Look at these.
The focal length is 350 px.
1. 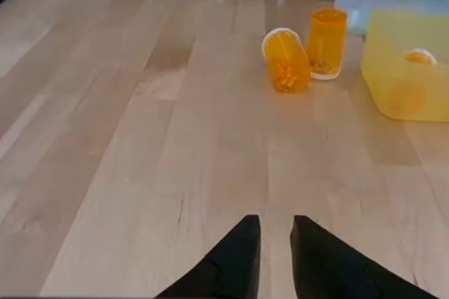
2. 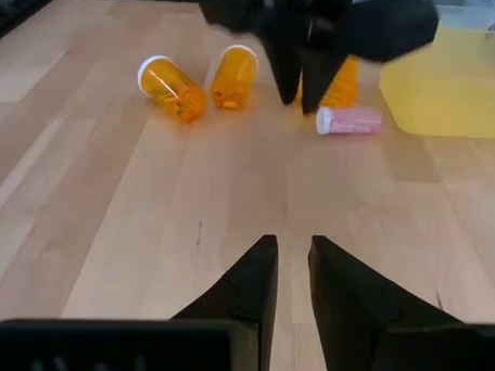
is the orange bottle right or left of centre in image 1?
right
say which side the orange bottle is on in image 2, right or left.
left
